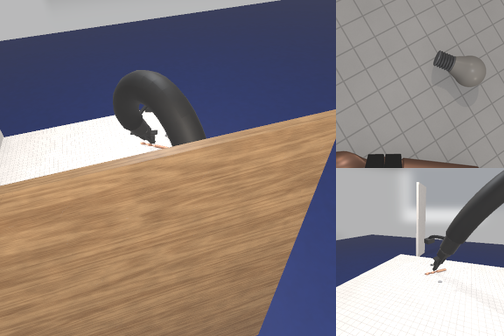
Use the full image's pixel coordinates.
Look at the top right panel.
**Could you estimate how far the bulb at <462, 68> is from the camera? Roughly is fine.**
Its depth is about 14 centimetres.

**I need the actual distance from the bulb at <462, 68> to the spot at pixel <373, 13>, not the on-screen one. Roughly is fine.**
~8 centimetres

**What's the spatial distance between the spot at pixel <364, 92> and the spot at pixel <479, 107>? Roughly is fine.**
I get 9 centimetres.

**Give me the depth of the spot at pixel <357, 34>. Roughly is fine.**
Around 14 centimetres.

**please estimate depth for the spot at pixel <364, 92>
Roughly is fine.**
14 centimetres.

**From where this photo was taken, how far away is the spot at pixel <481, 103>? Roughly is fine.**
Estimated at 16 centimetres.

